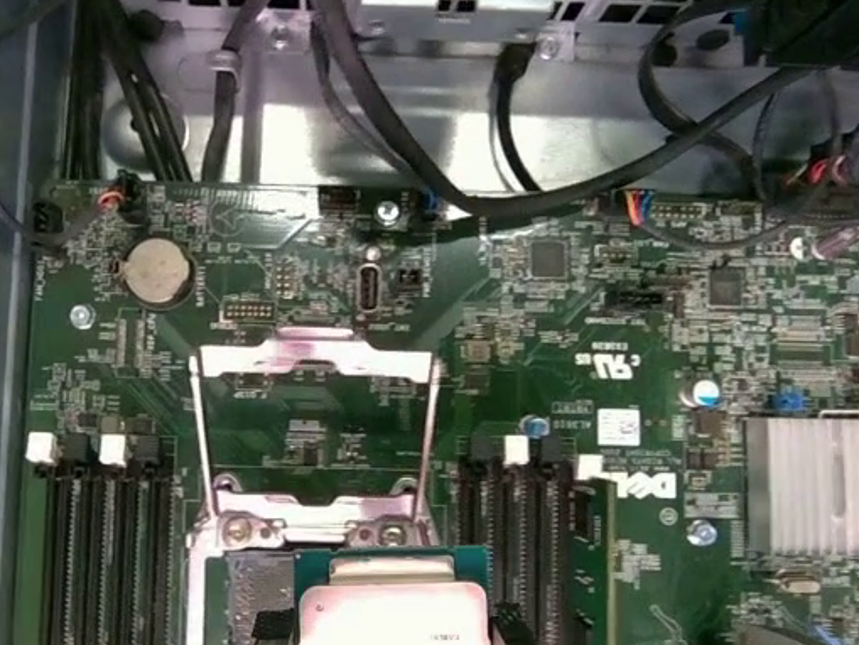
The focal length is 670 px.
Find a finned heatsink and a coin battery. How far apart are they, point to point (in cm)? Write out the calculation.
Finned heatsink: pixel (817, 485), depth ≈ 20.1 cm
Coin battery: pixel (157, 265), depth ≈ 20.5 cm
Offset in the image plane ≈ 21.1 cm
Depth offset = 20.5 − 20.1 = 0.4 cm
Distance = √(offset in the image plane² + depth offset²) = √(21.1² + 0.4²) = 21.1 cm
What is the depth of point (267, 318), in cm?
21.0
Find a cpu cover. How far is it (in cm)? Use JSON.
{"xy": [309, 358], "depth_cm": 20.8}
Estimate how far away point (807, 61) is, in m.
0.172
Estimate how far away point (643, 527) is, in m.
0.208
